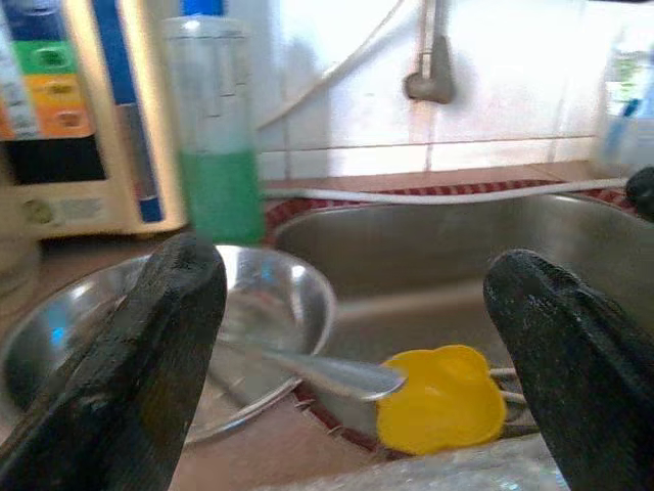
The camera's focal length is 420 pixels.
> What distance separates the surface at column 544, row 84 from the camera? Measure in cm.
55.0
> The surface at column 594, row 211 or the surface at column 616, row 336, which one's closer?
surface at column 616, row 336
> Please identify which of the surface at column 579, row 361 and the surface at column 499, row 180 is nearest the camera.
surface at column 579, row 361
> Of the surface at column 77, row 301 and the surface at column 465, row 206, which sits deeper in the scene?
surface at column 465, row 206
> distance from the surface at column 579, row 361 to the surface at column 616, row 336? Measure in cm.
0.7
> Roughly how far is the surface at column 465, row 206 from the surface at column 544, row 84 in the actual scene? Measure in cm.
22.4
